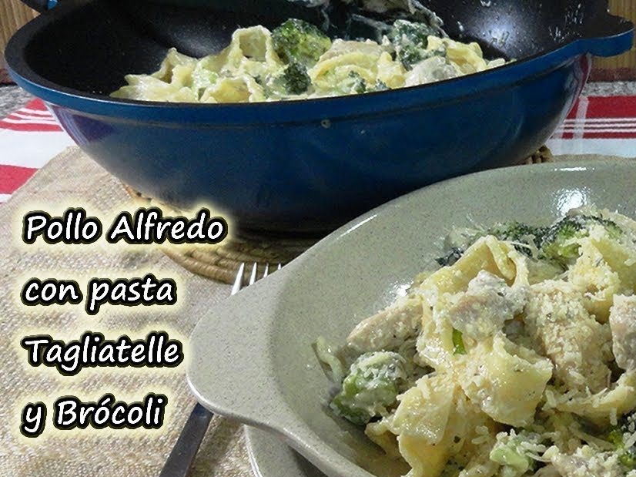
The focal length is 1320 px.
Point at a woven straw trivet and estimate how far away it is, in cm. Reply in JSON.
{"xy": [247, 241], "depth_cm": 57.5}
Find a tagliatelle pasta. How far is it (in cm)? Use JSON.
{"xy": [594, 372], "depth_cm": 42.5}
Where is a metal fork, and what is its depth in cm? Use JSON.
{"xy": [186, 442], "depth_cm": 45.1}
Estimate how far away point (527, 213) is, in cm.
53.1
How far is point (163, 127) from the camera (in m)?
0.50
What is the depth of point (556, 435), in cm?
41.4
